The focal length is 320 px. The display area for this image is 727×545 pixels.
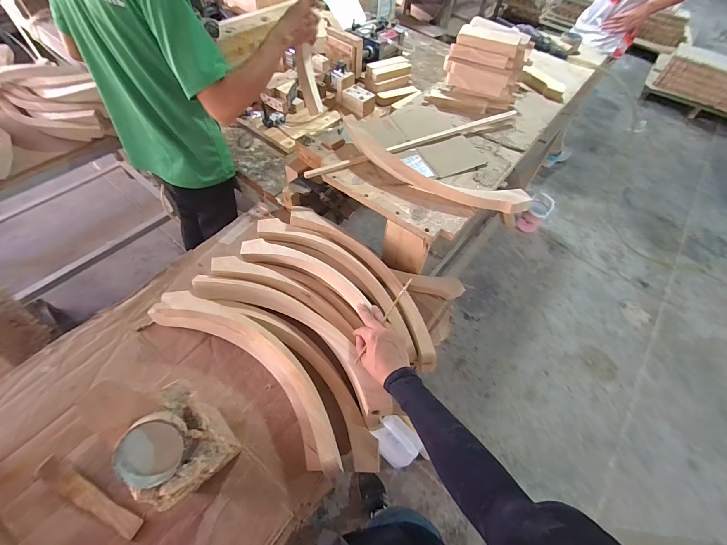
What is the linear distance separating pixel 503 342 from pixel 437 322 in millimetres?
961

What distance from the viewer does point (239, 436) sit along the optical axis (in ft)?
2.036

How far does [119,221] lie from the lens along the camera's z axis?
76.58 inches

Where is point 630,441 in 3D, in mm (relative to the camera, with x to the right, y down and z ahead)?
(1129, 716, 1345)

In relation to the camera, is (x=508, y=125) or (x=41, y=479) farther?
(x=508, y=125)

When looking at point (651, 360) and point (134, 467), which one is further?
point (651, 360)

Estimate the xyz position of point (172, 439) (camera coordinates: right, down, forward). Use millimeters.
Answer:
(-297, 260, 496)

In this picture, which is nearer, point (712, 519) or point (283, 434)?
point (283, 434)

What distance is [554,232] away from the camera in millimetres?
1892

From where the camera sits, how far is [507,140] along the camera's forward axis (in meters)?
0.866

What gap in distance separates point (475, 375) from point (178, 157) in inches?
56.13

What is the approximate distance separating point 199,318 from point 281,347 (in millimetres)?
196

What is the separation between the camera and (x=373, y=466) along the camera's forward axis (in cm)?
57.9

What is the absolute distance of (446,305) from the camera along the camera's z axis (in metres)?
0.794

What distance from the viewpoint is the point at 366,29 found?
1294 millimetres

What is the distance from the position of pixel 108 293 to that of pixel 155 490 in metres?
1.645

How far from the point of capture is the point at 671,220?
76.73 inches

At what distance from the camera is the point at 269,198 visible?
100.7cm

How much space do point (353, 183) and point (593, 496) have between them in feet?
4.933

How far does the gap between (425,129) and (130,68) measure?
0.725 metres

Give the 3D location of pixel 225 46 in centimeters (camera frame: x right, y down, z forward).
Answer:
(-55.1, -90.3, 127.1)

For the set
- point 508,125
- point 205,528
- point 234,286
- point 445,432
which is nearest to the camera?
point 445,432

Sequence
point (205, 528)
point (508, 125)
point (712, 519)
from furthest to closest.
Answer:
1. point (712, 519)
2. point (508, 125)
3. point (205, 528)
